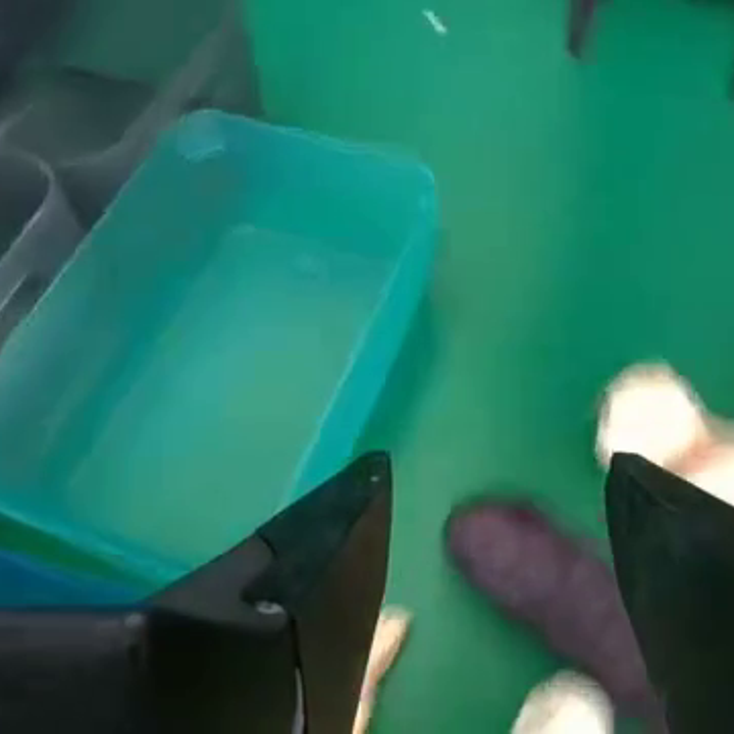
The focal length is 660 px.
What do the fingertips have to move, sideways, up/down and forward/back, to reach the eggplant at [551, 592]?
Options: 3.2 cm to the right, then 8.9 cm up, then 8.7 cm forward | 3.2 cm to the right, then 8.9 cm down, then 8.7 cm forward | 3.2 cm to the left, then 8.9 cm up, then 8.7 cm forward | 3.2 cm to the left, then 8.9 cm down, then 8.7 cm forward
3.2 cm to the right, then 8.9 cm down, then 8.7 cm forward
